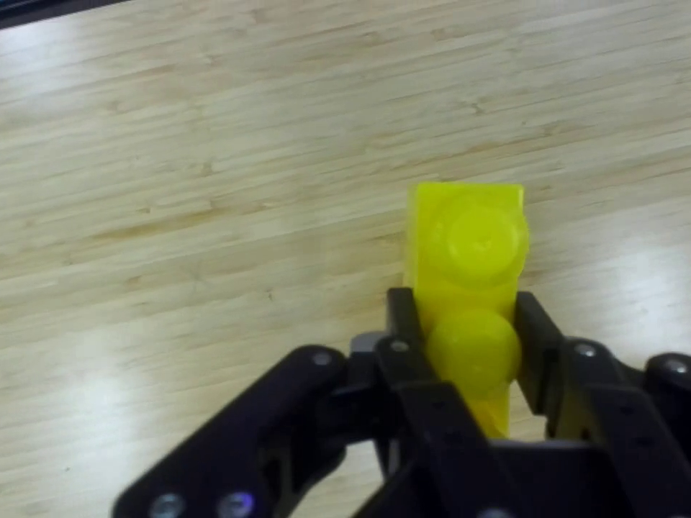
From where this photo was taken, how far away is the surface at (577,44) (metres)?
~0.300 metres
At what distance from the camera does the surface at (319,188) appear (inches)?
~12.2 inches
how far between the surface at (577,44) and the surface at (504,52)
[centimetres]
~4.2 centimetres
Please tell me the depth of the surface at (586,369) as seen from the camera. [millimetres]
~116 millimetres
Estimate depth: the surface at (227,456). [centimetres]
~9.0 centimetres
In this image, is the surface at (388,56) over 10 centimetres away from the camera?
yep
